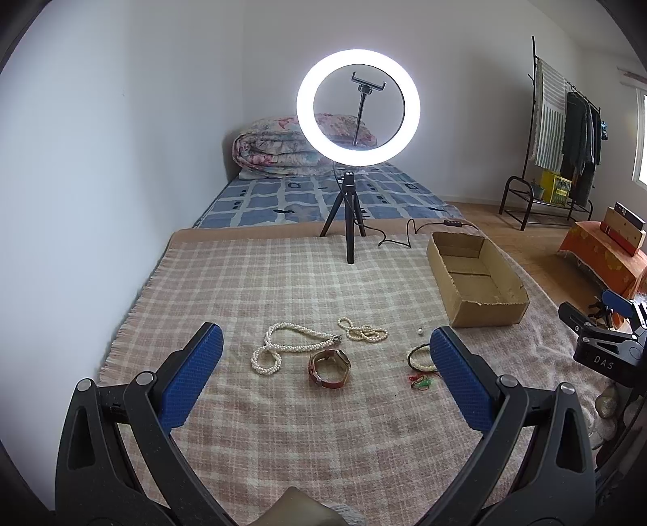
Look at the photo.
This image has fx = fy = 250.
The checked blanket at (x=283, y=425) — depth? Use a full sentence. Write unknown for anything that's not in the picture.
The checked blanket at (x=283, y=425) sits 0.26m from the camera.
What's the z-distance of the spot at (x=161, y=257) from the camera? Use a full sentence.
From the viewpoint of this photo, the spot at (x=161, y=257) is 0.57m away.
